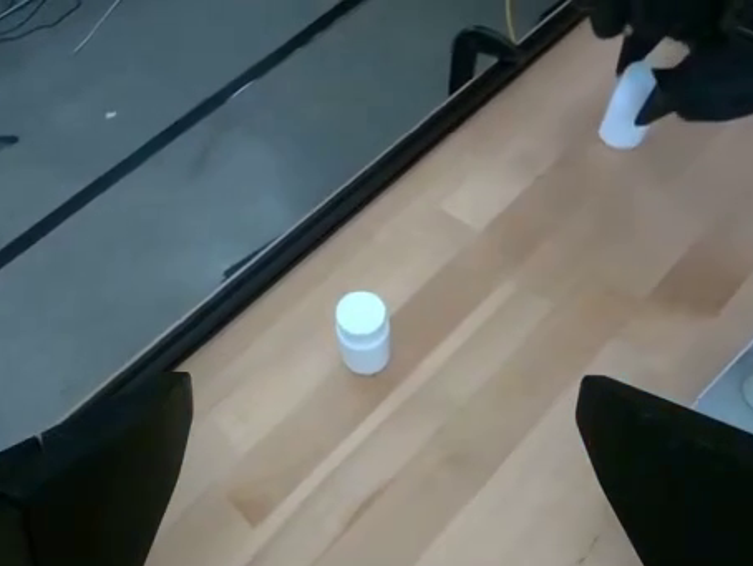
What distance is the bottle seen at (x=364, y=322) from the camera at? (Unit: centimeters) about 38.5 centimeters
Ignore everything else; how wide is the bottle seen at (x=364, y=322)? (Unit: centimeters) about 3.8 centimeters
